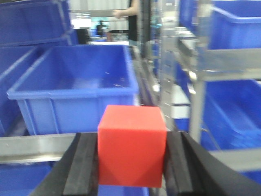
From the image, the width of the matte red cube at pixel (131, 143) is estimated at 34 mm.
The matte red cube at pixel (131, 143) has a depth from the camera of 99 mm.
